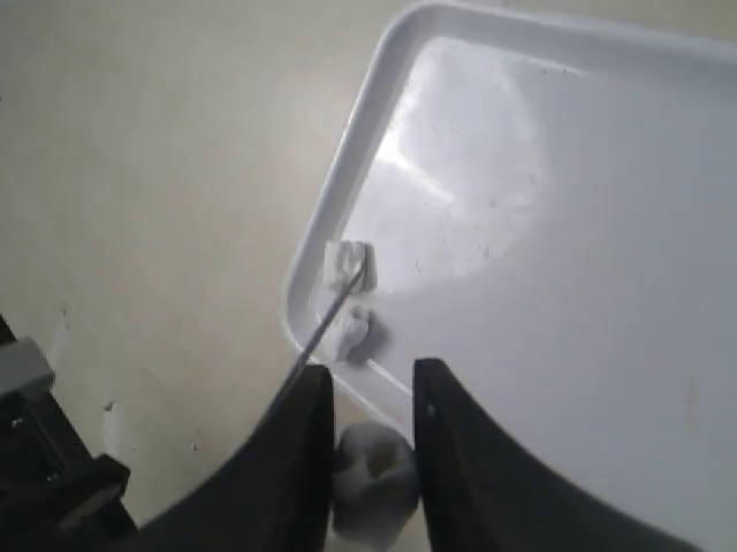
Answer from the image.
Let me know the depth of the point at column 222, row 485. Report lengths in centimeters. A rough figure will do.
7

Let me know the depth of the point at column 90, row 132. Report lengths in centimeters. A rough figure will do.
48

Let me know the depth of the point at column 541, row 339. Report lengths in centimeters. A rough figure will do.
22

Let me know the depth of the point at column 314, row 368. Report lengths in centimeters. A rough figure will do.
11

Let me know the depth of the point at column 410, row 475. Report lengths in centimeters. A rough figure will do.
11

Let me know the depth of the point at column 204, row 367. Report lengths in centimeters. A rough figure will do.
36

